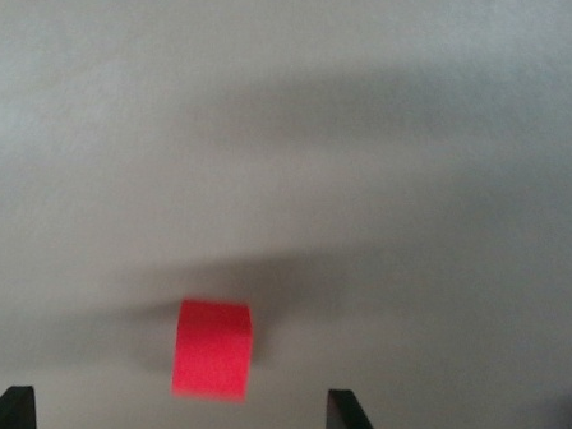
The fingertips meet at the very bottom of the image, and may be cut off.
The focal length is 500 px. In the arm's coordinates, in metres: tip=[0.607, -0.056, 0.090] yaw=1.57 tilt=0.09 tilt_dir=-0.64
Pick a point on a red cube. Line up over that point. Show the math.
Red cube: at (213, 341)
Spot straight below the gripper: (195, 358)
Error right in the image ≈ 0.009 m
Error up in the image ≈ 0.007 m
Image right, in the arm's axes = (cos(yaw), sin(yaw)) = (cos(1.57), sin(1.57)) = (0.001, 1.000)
Image up, in the arm's axes = (-sin(yaw), cos(yaw)) = (-1.000, 0.001)
Move = error right · image right + error up · image up = 0.009 · (0.001, 1.000) + 0.007 · (-1.000, 0.001) = (-0.007, 0.009) m
Target = tip + move = (0.607, -0.056) + (-0.007, 0.009) = (0.600, -0.047) m
Length of the move = √((-0.007)² + 0.009²) = 0.011 m
Lined up before the move (within 0.02 m)? 0.011 < 0.02, so yes
